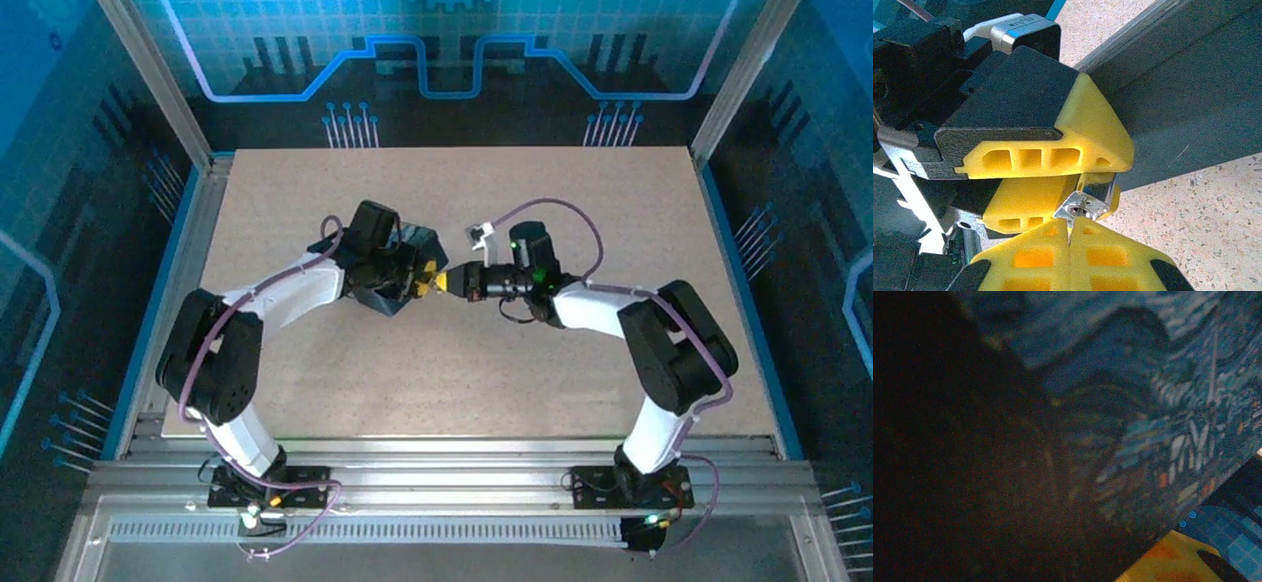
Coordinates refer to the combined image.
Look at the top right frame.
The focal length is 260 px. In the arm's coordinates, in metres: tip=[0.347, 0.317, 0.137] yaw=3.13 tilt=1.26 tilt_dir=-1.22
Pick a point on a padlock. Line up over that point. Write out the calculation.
Padlock: pixel (1080, 207)
Where the gripper would land: (1214, 270)
Offset right in the image ≈ 0.001 m
Offset up in the image ≈ 0.011 m
Image right, in the arm's axes = (cos(yaw), sin(yaw)) = (cos(3.13), sin(3.13)) = (-1.000, 0.012)
Image up, in the arm's axes = (-sin(yaw), cos(yaw)) = (-0.012, -1.000)
Move = offset right · image right + offset up · image up = 0.001 · (-1.000, 0.012) + 0.011 · (-0.012, -1.000) = (-0.001, -0.011) m
Target = tip + move = (0.347, 0.317) + (-0.001, -0.011) = (0.346, 0.306) m
Distance to move = √((-0.001)² + (-0.011)²) = 0.011 m
Already lined up (within 0.02 m)? 0.011 < 0.02, so yes
